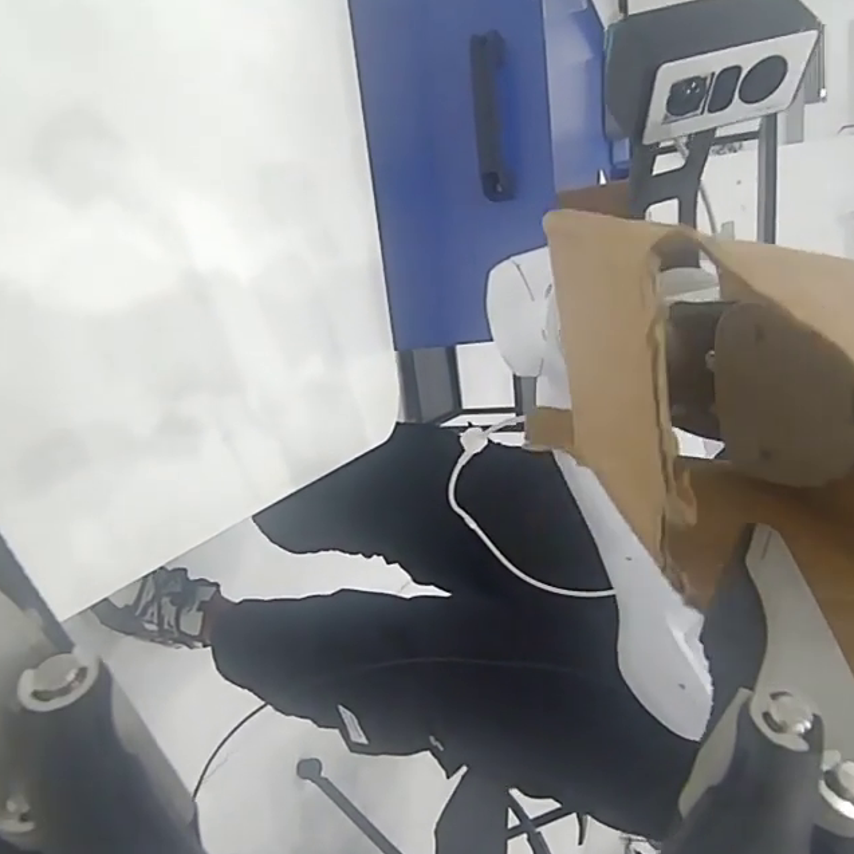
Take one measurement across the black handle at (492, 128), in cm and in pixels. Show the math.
Real span ≈ 14.5 cm
Edge pixels: (485, 33), (498, 201)
Apparent span = √((498 - 485)² + (201 - 33)²) = 169 px
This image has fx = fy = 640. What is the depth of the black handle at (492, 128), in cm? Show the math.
Depth = focal length · real span / apparent span = 640 · 14.5 / 169 = 54.9 cm
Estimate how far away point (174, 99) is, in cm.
36.9
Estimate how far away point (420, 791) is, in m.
2.25
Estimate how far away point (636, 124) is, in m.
0.23
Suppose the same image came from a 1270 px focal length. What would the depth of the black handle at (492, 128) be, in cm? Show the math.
Depth = focal length · real span / apparent span = 1270 · 14.5 / 169 = 109.0 cm
